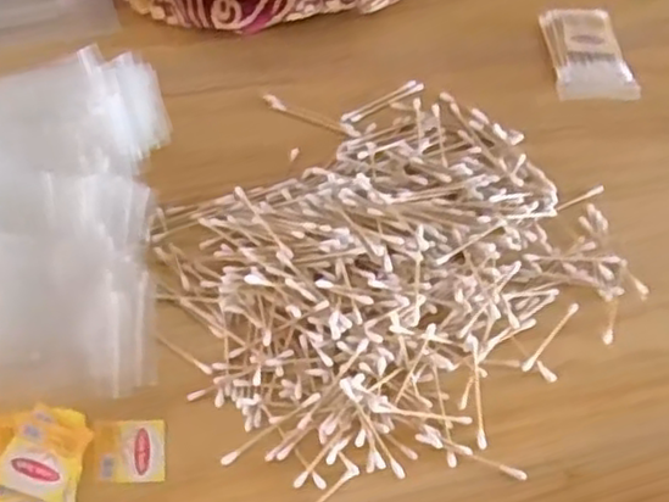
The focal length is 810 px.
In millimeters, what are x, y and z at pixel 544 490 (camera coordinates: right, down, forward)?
(128, 149, 502)

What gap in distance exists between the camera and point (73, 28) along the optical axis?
2.136 feet

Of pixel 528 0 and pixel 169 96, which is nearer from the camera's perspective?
pixel 169 96

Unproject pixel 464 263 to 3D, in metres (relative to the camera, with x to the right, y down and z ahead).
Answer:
(0.086, 0.011, 0.563)

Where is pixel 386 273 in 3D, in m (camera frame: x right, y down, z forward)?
(0.033, 0.016, 0.540)

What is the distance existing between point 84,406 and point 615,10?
554 millimetres

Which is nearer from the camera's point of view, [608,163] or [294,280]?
[294,280]

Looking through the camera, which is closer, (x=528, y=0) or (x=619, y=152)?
(x=619, y=152)

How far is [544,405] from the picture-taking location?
1.765 feet

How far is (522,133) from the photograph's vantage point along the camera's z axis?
66.0cm

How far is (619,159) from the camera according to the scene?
0.66 m

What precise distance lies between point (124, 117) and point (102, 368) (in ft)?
0.61

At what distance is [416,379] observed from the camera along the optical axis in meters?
0.52

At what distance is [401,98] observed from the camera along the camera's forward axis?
2.182ft

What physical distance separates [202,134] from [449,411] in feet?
0.92

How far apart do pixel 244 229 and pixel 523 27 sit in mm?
316

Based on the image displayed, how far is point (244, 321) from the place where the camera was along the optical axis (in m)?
0.53

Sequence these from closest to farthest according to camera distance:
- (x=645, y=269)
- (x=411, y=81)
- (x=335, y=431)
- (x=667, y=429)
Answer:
(x=335, y=431)
(x=667, y=429)
(x=645, y=269)
(x=411, y=81)

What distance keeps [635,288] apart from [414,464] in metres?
0.21

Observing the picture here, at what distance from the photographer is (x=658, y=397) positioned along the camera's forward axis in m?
0.55

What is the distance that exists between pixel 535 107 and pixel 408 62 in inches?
4.22

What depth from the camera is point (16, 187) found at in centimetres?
53.1

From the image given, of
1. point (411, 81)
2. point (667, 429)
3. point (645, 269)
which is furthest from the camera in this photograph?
point (411, 81)
